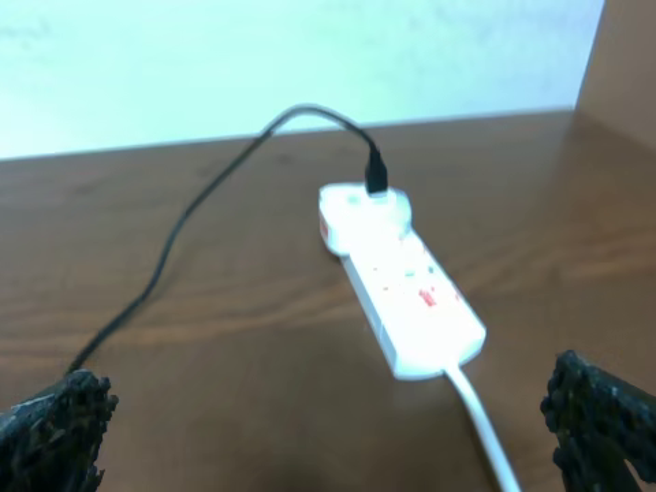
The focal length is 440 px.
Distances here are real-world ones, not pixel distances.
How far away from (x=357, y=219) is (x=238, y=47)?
0.329 metres

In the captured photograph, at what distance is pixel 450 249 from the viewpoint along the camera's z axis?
0.396 m

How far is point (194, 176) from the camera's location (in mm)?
503

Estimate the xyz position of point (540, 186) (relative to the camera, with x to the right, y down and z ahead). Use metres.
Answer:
(0.233, -0.065, 0.493)

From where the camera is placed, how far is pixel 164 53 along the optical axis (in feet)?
1.696

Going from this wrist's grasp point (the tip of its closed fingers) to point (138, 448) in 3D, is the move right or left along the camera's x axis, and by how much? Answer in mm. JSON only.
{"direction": "left", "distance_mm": 101}

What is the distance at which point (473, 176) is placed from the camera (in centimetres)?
51.0

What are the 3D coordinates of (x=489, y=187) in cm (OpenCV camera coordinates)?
(17.6, -6.4, 48.9)

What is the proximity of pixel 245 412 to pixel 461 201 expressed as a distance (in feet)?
1.020

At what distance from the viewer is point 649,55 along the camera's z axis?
1.845ft

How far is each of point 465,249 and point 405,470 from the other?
0.702 ft

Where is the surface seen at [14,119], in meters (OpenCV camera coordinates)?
(-0.378, -0.153, 0.516)

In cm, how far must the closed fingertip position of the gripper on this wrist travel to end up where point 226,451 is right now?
17.4

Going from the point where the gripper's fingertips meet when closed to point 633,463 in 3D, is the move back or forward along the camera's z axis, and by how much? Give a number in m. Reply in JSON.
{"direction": "back", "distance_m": 0.024}

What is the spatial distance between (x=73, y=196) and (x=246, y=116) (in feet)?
0.776

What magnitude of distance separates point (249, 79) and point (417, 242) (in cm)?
33.6

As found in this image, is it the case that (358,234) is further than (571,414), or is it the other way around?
(358,234)

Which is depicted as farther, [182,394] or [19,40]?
[19,40]

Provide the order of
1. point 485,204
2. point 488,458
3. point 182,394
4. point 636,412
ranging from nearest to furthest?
point 636,412
point 488,458
point 182,394
point 485,204

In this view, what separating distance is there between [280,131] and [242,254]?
0.278 m

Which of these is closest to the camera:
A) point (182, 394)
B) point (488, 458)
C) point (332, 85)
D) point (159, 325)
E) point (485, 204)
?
point (488, 458)

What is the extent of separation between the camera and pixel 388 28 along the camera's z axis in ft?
1.854

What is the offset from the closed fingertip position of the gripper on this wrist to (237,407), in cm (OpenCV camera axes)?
(-5.1, 6.3, 16.9)

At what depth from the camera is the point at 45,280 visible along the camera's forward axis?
354 mm

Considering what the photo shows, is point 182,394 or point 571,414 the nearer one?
point 571,414

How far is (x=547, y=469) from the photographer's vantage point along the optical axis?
238 millimetres

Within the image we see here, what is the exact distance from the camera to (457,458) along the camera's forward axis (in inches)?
9.49
